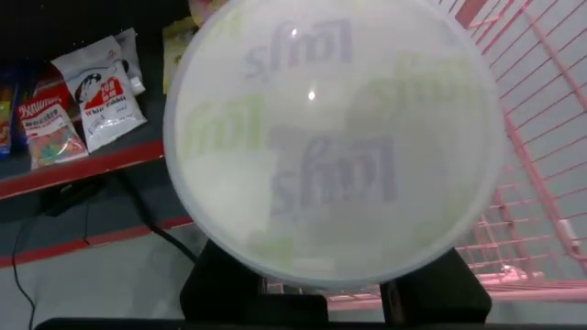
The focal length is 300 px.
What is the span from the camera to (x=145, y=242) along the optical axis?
3.468ft

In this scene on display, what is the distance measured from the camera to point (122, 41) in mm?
661

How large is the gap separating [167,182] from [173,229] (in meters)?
0.163

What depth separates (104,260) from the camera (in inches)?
41.97

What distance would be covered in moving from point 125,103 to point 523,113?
128.2 centimetres

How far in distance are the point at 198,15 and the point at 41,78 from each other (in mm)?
478

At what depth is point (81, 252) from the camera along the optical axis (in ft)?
3.563

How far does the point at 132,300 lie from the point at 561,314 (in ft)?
4.338

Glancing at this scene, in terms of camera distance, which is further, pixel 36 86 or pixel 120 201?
pixel 120 201

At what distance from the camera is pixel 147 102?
2.083 feet

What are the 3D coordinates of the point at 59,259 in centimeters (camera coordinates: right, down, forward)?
(-83.1, 33.0, 109.3)

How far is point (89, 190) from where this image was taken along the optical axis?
1.042m

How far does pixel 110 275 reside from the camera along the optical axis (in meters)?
1.051

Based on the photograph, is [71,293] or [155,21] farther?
[71,293]

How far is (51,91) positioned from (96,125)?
13.8 centimetres

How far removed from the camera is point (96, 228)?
3.378 ft

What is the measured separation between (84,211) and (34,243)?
20.7cm

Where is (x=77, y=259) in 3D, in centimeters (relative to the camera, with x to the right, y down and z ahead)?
(-75.8, 32.7, 108.2)

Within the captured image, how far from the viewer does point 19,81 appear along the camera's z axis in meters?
0.688

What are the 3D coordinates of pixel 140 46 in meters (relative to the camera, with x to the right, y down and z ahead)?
(-0.343, -0.285, 0.693)

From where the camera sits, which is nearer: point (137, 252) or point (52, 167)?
point (52, 167)
